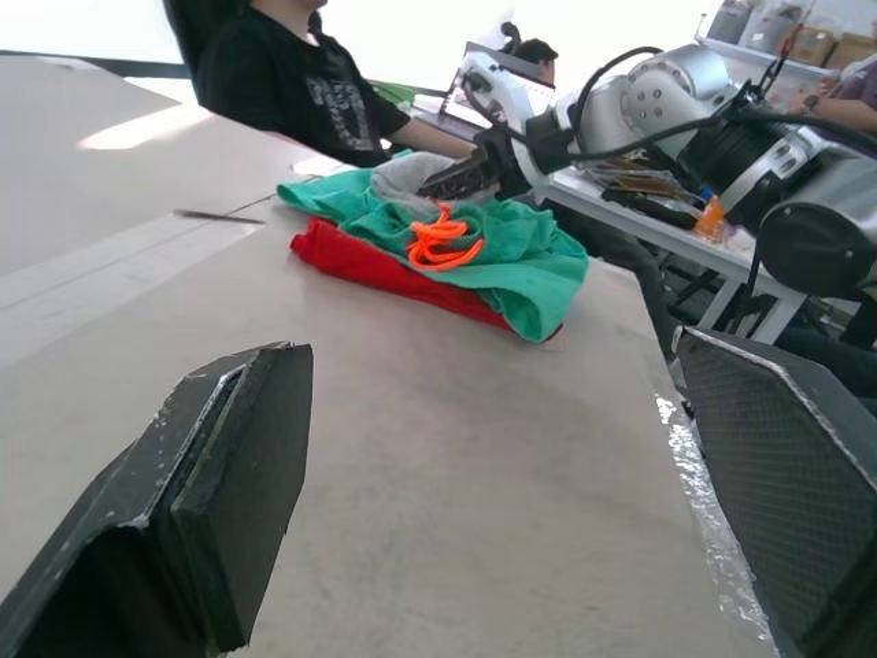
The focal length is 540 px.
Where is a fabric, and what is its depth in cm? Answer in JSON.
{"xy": [263, 78], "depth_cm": 88.8}
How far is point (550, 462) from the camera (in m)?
0.295
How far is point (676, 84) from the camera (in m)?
0.366
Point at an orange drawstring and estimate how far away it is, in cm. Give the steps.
Position in the image: (428, 252)
Opposite edges: (417, 267), (461, 220)
Apparent size = √((461 - 417)² + (267 - 220)²) = 64 px
Physical size ≈ 5.1 cm
Distance = focal length · physical size / apparent size = 540 · 5.1 / 64 = 43.0 cm
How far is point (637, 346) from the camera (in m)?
0.484
